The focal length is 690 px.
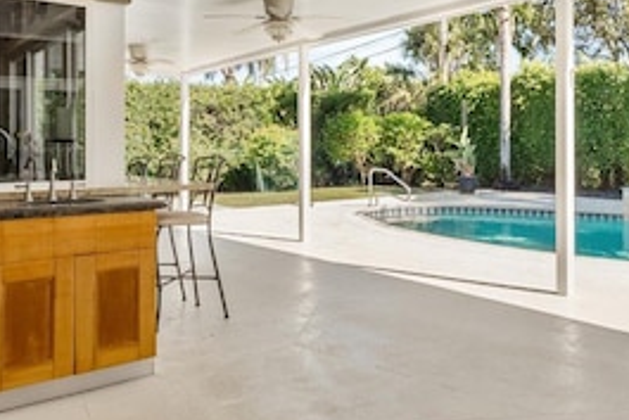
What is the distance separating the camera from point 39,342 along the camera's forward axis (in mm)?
3496

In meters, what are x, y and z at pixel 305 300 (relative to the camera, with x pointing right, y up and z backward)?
(-0.03, -0.66, -5.41)

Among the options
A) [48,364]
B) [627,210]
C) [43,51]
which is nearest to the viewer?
[48,364]

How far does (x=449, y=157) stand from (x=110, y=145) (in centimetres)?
1112

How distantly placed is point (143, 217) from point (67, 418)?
98 cm

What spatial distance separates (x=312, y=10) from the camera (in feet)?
22.3

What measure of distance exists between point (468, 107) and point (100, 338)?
1240 centimetres

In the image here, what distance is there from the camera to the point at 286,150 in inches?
583

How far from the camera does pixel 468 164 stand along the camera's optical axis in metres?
14.1

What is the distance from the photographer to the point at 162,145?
542 inches

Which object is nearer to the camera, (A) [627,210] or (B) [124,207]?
(B) [124,207]

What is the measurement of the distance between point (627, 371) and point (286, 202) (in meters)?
9.63

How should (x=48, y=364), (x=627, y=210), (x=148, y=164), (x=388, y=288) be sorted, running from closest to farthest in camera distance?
(x=48, y=364), (x=388, y=288), (x=627, y=210), (x=148, y=164)

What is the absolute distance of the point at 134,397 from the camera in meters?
3.56

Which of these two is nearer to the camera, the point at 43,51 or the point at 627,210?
the point at 43,51

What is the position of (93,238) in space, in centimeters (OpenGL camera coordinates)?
(-104, -12, -359)

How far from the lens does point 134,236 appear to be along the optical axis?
371 centimetres

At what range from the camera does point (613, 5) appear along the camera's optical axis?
1838cm

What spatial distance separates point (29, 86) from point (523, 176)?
11.7 metres

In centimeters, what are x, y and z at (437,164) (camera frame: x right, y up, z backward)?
(279, 103, -1510)

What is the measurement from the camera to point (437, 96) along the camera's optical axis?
15576mm

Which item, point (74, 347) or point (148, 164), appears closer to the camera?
point (74, 347)

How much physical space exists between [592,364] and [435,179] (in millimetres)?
11869
